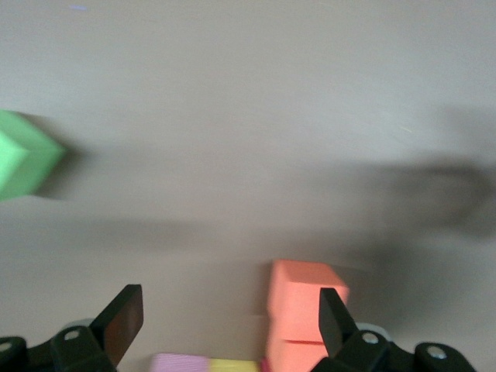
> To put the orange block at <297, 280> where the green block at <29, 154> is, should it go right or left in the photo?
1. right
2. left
2. left
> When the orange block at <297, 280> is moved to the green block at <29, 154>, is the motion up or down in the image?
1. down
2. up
2. up
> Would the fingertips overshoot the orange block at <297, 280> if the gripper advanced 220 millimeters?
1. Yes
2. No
1. Yes
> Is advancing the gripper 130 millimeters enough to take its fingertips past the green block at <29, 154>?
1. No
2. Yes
2. Yes
